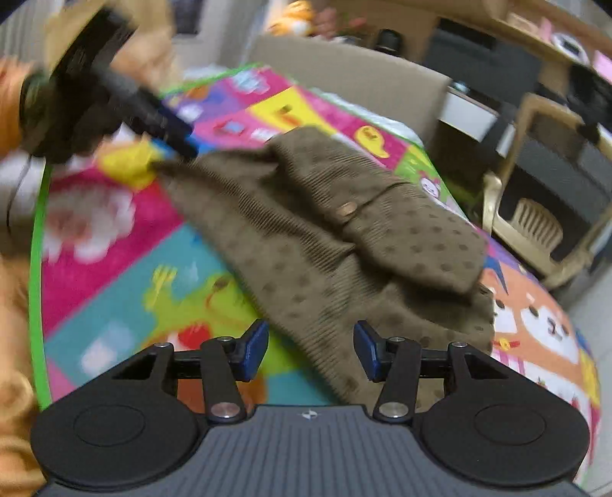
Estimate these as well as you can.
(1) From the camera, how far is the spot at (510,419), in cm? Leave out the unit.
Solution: 4.1
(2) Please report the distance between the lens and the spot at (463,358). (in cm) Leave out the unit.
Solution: 7.6
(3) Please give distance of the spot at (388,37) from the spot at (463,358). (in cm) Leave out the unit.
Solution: 202.0
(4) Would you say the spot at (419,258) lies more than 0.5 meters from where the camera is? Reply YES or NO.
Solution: NO
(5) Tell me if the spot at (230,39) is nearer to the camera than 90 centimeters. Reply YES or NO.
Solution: NO
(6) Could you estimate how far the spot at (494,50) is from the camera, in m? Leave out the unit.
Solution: 1.025
